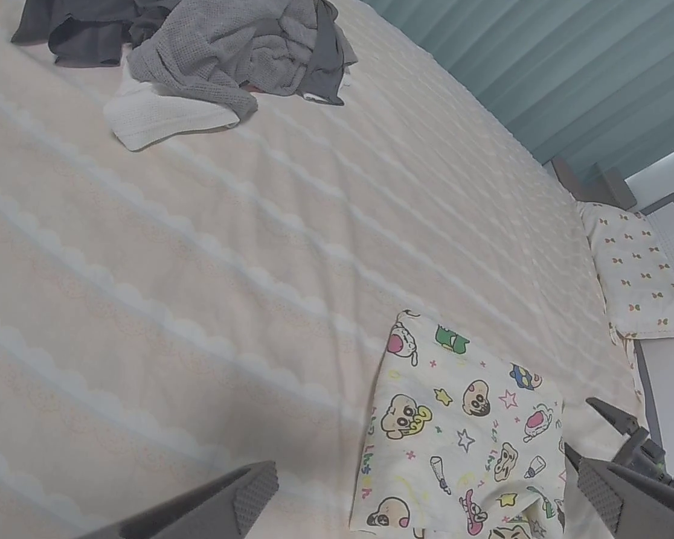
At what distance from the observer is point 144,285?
0.247 m

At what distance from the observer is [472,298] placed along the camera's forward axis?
0.433 m

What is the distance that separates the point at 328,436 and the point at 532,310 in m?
0.463

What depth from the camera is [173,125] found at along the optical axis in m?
0.314

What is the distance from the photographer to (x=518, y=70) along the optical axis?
111.5 centimetres

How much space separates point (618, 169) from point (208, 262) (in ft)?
6.487

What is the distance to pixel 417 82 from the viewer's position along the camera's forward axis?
765 millimetres

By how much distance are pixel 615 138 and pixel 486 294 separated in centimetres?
154.2

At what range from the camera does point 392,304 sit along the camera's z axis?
35.5cm

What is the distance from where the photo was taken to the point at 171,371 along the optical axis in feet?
0.738

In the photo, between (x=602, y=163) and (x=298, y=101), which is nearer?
(x=298, y=101)

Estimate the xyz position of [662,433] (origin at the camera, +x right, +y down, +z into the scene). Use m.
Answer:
(1.034, 0.523, 0.564)

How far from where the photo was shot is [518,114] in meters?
1.259

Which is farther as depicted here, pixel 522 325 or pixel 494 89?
pixel 494 89

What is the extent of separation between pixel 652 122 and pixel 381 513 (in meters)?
1.938

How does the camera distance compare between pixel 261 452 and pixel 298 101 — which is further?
pixel 298 101

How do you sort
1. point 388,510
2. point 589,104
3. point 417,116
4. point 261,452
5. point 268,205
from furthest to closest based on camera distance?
point 589,104, point 417,116, point 268,205, point 261,452, point 388,510

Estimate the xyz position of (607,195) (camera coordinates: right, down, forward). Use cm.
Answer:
(129.8, -42.3, 116.9)

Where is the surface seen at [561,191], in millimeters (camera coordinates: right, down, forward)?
(898, -359, 1063)

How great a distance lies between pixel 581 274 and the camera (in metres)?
0.752

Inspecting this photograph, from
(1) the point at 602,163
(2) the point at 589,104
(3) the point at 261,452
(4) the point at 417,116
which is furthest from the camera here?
(1) the point at 602,163

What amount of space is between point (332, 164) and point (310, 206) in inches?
3.61

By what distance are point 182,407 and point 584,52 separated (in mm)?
1691
